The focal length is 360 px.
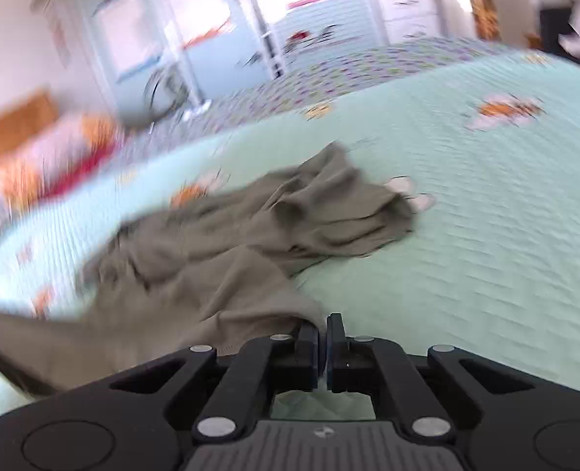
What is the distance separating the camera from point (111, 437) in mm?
50

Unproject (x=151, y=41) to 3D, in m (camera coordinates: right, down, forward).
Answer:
(-1.030, -1.383, 2.231)

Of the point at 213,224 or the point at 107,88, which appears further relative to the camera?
the point at 107,88

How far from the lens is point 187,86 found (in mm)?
2420

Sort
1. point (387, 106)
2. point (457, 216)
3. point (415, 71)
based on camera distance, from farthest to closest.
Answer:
point (415, 71) > point (387, 106) > point (457, 216)

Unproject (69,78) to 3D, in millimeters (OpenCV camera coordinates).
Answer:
(-1570, -1077, 2046)

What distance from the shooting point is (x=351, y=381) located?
0.294ft

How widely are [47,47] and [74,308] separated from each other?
233.1cm

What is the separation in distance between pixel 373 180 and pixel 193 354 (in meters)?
0.40

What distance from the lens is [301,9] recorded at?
2067mm

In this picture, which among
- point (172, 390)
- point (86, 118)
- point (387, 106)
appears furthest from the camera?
point (86, 118)

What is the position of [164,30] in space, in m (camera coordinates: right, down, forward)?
(-0.921, -1.440, 2.185)

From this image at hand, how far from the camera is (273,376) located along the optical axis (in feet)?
0.30

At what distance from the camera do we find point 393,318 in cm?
25.9

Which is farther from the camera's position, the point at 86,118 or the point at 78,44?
the point at 78,44

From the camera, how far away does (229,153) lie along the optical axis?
785mm

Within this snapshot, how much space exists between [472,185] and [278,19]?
2.25m

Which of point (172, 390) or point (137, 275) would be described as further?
point (137, 275)

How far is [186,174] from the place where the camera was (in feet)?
2.51

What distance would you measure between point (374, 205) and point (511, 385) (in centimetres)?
28.8

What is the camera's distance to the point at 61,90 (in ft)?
6.45

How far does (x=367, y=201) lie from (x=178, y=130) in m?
1.15

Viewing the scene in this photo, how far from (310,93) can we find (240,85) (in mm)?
1545
